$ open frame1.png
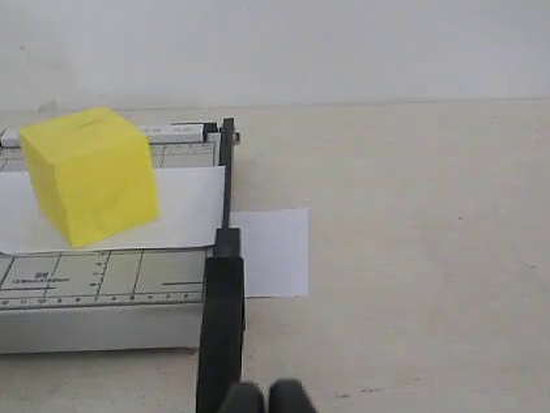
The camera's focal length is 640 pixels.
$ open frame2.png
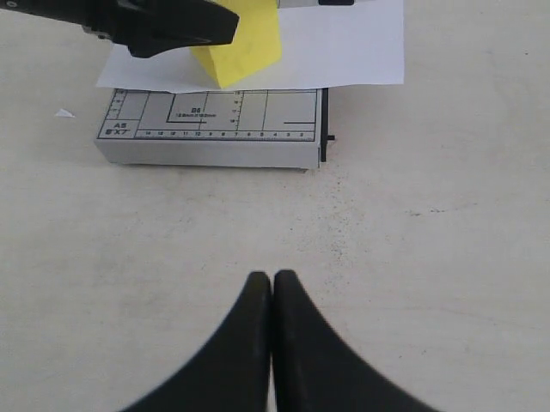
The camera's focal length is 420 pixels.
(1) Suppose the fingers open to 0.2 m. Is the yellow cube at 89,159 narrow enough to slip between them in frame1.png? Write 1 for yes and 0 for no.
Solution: 1
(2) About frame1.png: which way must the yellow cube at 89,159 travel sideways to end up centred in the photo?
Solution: Right.
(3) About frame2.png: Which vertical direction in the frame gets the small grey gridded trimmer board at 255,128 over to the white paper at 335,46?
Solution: Up.
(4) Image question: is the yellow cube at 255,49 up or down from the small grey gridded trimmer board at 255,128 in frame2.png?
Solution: Up.
